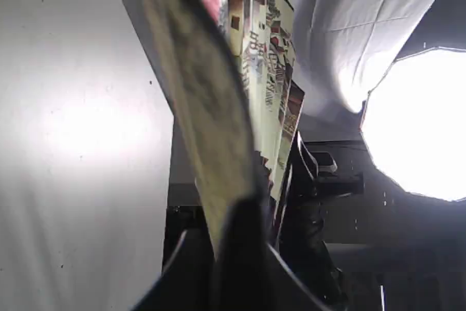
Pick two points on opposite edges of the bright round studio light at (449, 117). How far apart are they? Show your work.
Real span ~ 89.9 cm
Endpoints: (440, 199), (458, 49)
Span in pixels = sqrt((458 - 440)**2 + (199 - 49)**2) = 151 px
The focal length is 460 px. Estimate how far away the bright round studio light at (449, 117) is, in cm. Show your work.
Depth = focal length * real span / span in pixels = 460 * 89.9 / 151 = 273.9 cm
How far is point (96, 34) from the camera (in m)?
0.479
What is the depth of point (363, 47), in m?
2.259
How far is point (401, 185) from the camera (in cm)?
279.5
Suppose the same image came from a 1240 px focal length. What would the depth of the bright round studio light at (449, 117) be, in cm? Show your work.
Depth = focal length * real span / span in pixels = 1240 * 89.9 / 151 = 738.3 cm
